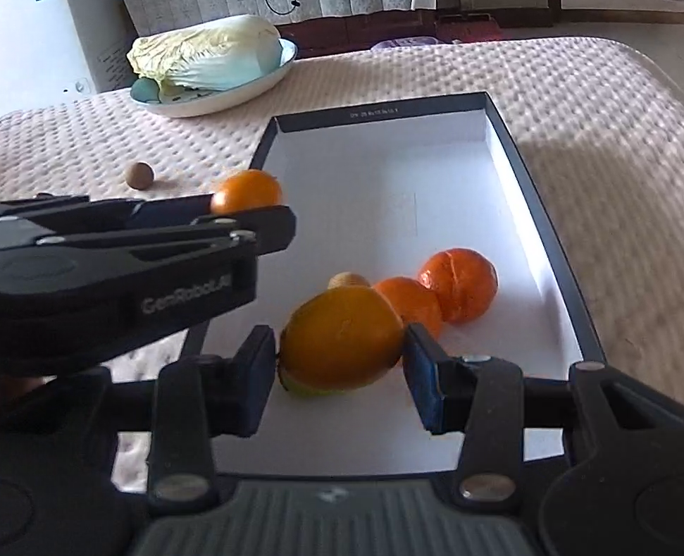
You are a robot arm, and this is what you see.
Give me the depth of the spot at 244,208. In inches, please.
8.3 in.
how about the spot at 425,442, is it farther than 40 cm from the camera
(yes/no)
No.
